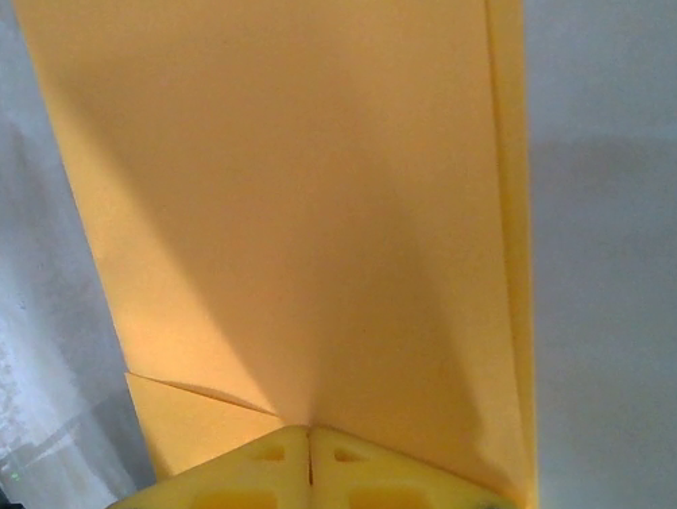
(1) If I drew a straight line from the spot at (155, 309) to the spot at (375, 211), how long would it be?
[A] 2.5 inches
[B] 4.8 inches
Solution: [A] 2.5 inches
(2) depth from camera for the spot at (155, 309)
[A] 4.4 inches
[B] 2.0 inches
Solution: [A] 4.4 inches
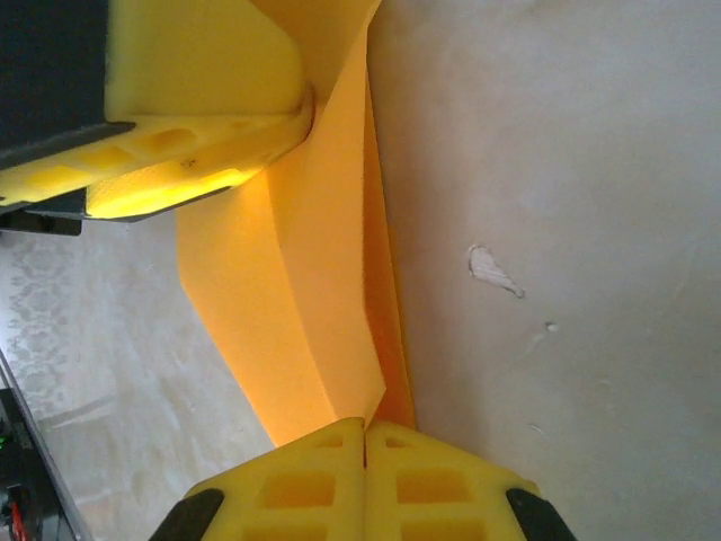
(3) If I drew a straight line from the spot at (241, 286) to the spot at (681, 18), how long would it be?
[A] 8.8 inches
[B] 4.5 inches
Solution: [B] 4.5 inches
(4) depth from camera for the spot at (16, 203)
[A] 6.4 inches
[B] 1.9 inches
[C] 3.5 inches
Solution: [C] 3.5 inches
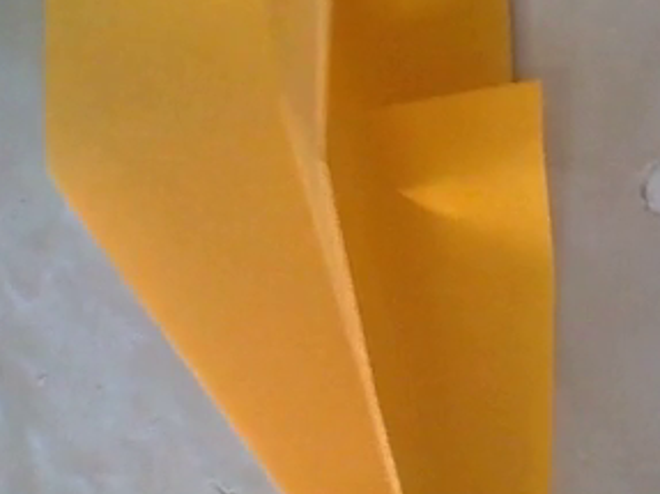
(5) If I drew a straight line from the spot at (182, 201) to the spot at (509, 249), how long would it be?
[A] 1.6 inches
[B] 3.8 inches
[C] 2.5 inches
Solution: [C] 2.5 inches
(6) depth from camera for the spot at (182, 201)
[A] 2.9 inches
[B] 1.3 inches
[C] 6.4 inches
Solution: [C] 6.4 inches
